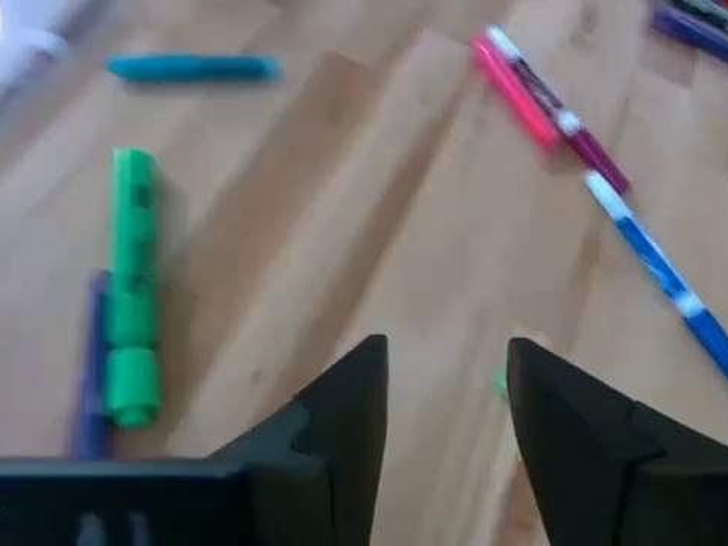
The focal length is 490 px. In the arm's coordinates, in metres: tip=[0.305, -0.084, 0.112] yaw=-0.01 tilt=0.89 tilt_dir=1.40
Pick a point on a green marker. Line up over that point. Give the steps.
Green marker: at (132, 399)
Spot straight below the gripper: (387, 454)
Offset right in the picture ≈ -0.097 m
Offset up in the picture ≈ 0.013 m
Picture right, in the arm's axes = (cos(yaw), sin(yaw)) = (cos(-0.01), sin(-0.01)) = (1.000, -0.010)
Picture up, in the arm's axes = (-sin(yaw), cos(yaw)) = (0.010, 1.000)
Move = offset right × picture right + offset up × picture up = -0.097 × (1.000, -0.010) + 0.013 × (0.010, 1.000) = (-0.097, 0.014) m
Target = tip + move = (0.305, -0.084) + (-0.097, 0.014) = (0.208, -0.070) m
Length of the move = √((-0.097)² + 0.014²) = 0.098 m
Lined up to begin with (within 0.02 m)? 0.098 ≥ 0.02, so no
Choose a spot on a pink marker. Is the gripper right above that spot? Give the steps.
Pink marker: at (527, 111)
Spot straight below the gripper: (387, 454)
Offset right in the picture ≈ 0.072 m
Offset up in the picture ≈ 0.189 m
Picture right, in the arm's axes = (cos(yaw), sin(yaw)) = (cos(-0.01), sin(-0.01)) = (1.000, -0.010)
Picture up, in the arm's axes = (-sin(yaw), cos(yaw)) = (0.010, 1.000)
Move = offset right × picture right + offset up × picture up = 0.072 × (1.000, -0.010) + 0.189 × (0.010, 1.000) = (0.074, 0.188) m
Target = tip + move = (0.305, -0.084) + (0.074, 0.188) = (0.379, 0.104) m
Length of the move = √(0.074² + 0.188²) = 0.202 m
Lined up (within 0.02 m)? 0.202 ≥ 0.02, so no
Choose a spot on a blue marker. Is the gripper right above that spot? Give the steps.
Blue marker: at (699, 319)
Spot straight below the gripper: (387, 454)
Offset right in the picture ≈ 0.147 m
Offset up in the picture ≈ 0.063 m
Picture right, in the arm's axes = (cos(yaw), sin(yaw)) = (cos(-0.01), sin(-0.01)) = (1.000, -0.010)
Picture up, in the arm's axes = (-sin(yaw), cos(yaw)) = (0.010, 1.000)
Move = offset right × picture right + offset up × picture up = 0.147 × (1.000, -0.010) + 0.063 × (0.010, 1.000) = (0.148, 0.062) m
Target = tip + move = (0.305, -0.084) + (0.148, 0.062) = (0.453, -0.022) m
Length of the move = √(0.148² + 0.062²) = 0.160 m
Lined up (within 0.02 m)? 0.160 ≥ 0.02, so no
